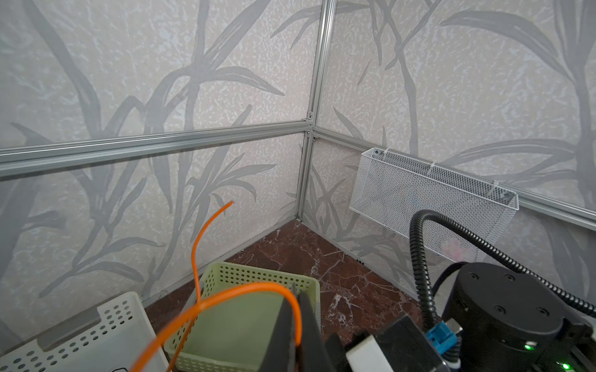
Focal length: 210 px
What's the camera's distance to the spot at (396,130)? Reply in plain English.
Around 633 mm.

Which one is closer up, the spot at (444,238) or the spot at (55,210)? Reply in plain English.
Pretty sure it's the spot at (55,210).

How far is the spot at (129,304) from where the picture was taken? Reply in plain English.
Somewhere near 463 mm.

